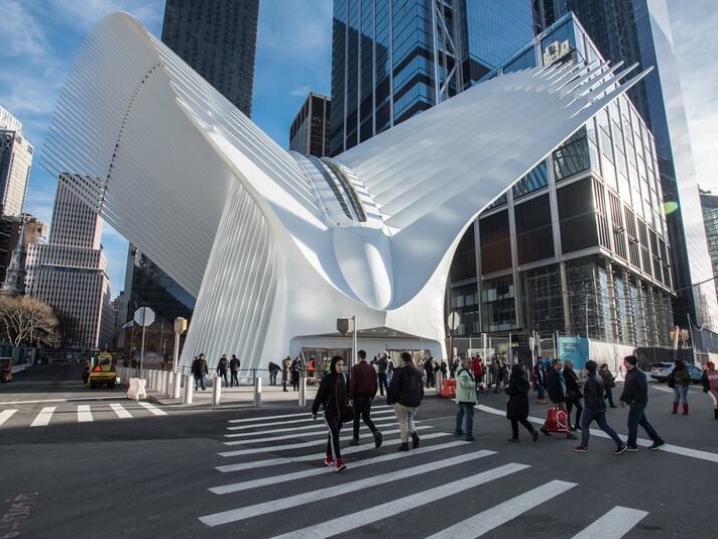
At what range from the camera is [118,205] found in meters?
31.3

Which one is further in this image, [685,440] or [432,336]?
[432,336]

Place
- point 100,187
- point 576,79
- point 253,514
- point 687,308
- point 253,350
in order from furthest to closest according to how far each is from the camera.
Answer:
point 687,308 > point 576,79 > point 100,187 > point 253,350 > point 253,514

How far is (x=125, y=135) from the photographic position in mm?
29131

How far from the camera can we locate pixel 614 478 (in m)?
6.05

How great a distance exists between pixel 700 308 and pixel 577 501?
93.7m

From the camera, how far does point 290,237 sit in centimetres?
2363

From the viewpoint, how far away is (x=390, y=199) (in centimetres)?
3063

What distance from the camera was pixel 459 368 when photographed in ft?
31.4

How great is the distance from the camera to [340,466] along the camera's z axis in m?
6.32

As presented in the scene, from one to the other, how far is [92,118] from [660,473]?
109ft

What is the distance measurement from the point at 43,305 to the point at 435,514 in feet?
264

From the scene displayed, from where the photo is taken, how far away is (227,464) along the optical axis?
260 inches

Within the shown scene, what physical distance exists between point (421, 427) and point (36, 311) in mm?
71022

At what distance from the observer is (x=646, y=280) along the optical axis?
59879mm

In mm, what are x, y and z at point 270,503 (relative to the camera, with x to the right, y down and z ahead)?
(-900, 2376, 4793)

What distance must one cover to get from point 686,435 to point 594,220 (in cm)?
4334

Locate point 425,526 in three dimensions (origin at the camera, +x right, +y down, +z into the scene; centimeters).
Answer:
(58, 225, 417)

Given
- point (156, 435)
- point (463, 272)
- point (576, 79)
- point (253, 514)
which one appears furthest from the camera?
point (463, 272)

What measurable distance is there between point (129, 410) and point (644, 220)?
68.5 metres

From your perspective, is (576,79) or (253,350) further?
(576,79)

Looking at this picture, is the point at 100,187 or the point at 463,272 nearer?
the point at 100,187

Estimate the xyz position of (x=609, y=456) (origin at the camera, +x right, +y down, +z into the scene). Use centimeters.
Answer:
(392, 293, 752)
